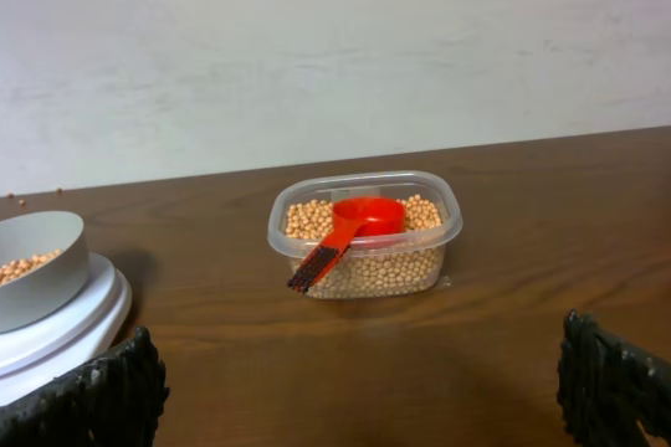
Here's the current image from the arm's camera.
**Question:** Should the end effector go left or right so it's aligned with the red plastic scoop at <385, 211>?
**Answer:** right

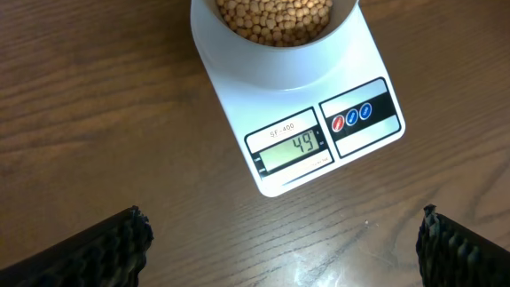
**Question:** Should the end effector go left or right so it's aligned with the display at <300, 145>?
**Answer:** right

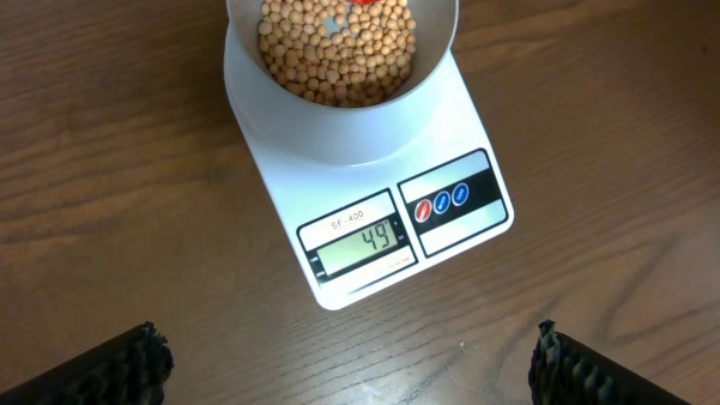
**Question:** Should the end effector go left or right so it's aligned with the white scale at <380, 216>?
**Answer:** right

